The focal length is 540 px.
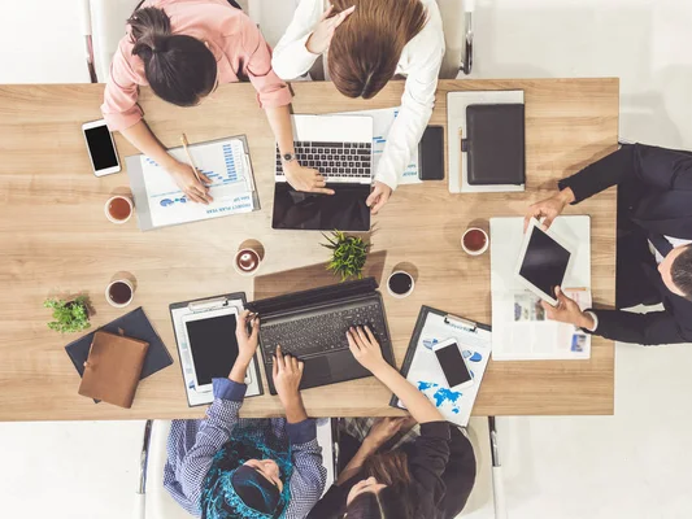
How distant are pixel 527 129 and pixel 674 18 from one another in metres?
1.39

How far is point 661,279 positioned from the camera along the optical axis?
5.69 feet

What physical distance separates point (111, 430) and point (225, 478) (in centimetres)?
111

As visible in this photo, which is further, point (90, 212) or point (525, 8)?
point (525, 8)

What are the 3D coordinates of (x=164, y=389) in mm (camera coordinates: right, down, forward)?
(-569, 408, 1688)

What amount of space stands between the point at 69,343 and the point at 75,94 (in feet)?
2.54

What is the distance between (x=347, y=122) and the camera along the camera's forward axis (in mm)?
1646

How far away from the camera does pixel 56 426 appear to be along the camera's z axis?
2487mm

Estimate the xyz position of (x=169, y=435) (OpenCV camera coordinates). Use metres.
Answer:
(-0.63, 0.63, 1.92)

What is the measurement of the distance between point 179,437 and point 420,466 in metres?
0.84

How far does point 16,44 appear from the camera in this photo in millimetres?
2484

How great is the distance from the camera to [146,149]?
1635mm

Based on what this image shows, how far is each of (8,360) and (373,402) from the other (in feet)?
3.80

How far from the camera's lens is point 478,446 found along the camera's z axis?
74.9 inches

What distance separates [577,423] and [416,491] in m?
1.15

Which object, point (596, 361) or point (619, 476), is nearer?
point (596, 361)

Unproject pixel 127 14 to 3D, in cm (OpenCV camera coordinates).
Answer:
(-76, -85, 187)

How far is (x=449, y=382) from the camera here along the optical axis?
5.40 feet

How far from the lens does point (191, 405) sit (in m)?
1.70

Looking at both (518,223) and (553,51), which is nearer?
(518,223)

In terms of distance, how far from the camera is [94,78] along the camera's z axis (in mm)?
1923
